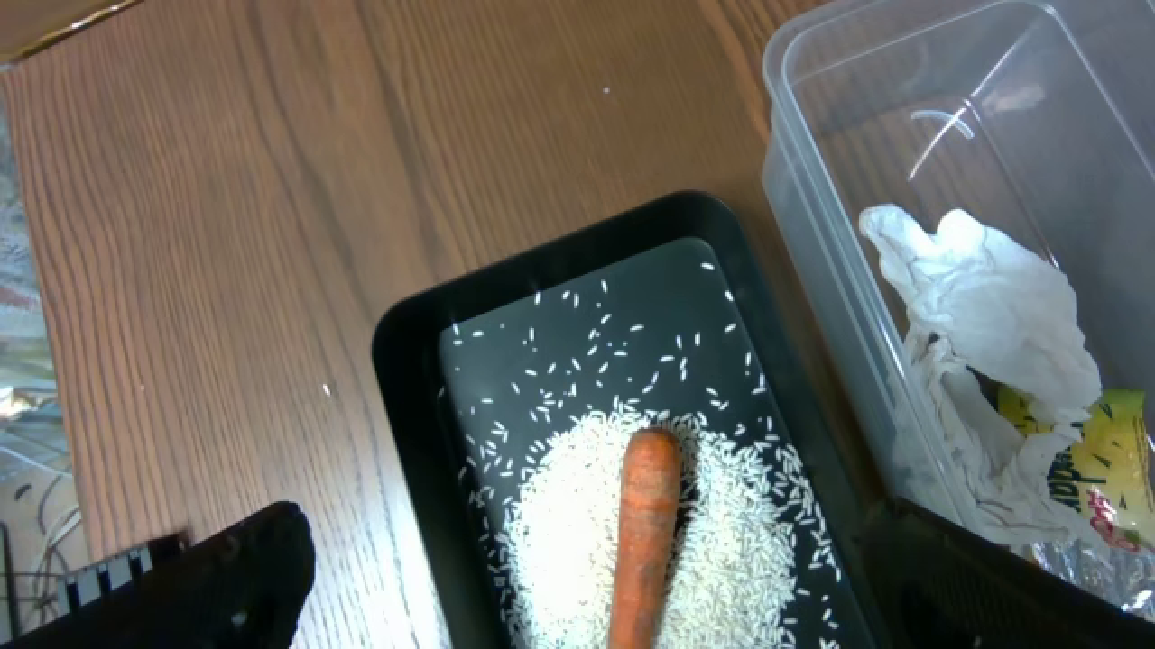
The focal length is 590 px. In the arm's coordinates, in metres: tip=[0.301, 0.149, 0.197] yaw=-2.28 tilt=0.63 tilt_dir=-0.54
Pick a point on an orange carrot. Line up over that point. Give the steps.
Orange carrot: at (645, 523)
Going straight down, the gripper lands at: (627, 462)
Offset right in the picture ≈ 0.008 m
Offset up in the picture ≈ -0.028 m
Picture right, in the arm's axes = (cos(yaw), sin(yaw)) = (cos(-2.28), sin(-2.28)) = (-0.651, -0.759)
Picture up, in the arm's axes = (-sin(yaw), cos(yaw)) = (0.759, -0.651)
Move = offset right × picture right + offset up × picture up = 0.008 × (-0.651, -0.759) + (-0.028) × (0.759, -0.651) = (-0.026, 0.012) m
Goal = tip + move = (0.301, 0.149) + (-0.026, 0.012) = (0.275, 0.161) m
Length of the move = √((-0.026)² + 0.012²) = 0.029 m
Lined up to begin with (within 0.02 m)? 0.029 ≥ 0.02, so no
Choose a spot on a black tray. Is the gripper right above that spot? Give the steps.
Black tray: at (406, 361)
Going straight down, the gripper lands at: (627, 462)
Offset right in the picture ≈ -0.115 m
Offset up in the picture ≈ 0.049 m
Picture right, in the arm's axes = (cos(yaw), sin(yaw)) = (cos(-2.28), sin(-2.28)) = (-0.651, -0.759)
Picture up, in the arm's axes = (-sin(yaw), cos(yaw)) = (0.759, -0.651)
Move = offset right × picture right + offset up × picture up = -0.115 × (-0.651, -0.759) + 0.049 × (0.759, -0.651) = (0.112, 0.055) m
Goal = tip + move = (0.301, 0.149) + (0.112, 0.055) = (0.413, 0.204) m
Length of the move = √(0.112² + 0.055²) = 0.125 m
Lined up (within 0.02 m)? 0.125 ≥ 0.02, so no
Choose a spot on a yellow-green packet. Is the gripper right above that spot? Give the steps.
Yellow-green packet: at (1101, 471)
Going straight down, the gripper lands at: (627, 462)
Offset right in the picture ≈ 0.208 m
Offset up in the picture ≈ -0.002 m
Picture right, in the arm's axes = (cos(yaw), sin(yaw)) = (cos(-2.28), sin(-2.28)) = (-0.651, -0.759)
Picture up, in the arm's axes = (-sin(yaw), cos(yaw)) = (0.759, -0.651)
Move = offset right × picture right + offset up × picture up = 0.208 × (-0.651, -0.759) + (-0.002) × (0.759, -0.651) = (-0.137, -0.157) m
Goal = tip + move = (0.301, 0.149) + (-0.137, -0.157) = (0.164, -0.008) m
Length of the move = √((-0.137)² + (-0.157)²) = 0.208 m
Lined up (within 0.02 m)? 0.208 ≥ 0.02, so no
